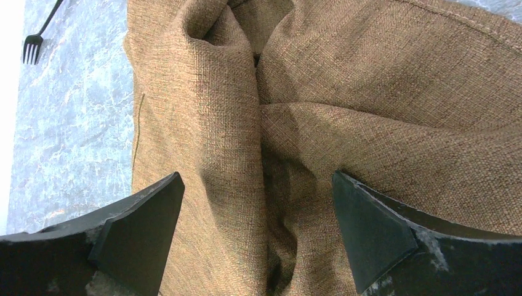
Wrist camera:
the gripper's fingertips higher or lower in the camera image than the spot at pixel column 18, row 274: higher
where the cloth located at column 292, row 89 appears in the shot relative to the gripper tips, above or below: above
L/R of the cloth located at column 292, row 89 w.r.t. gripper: right
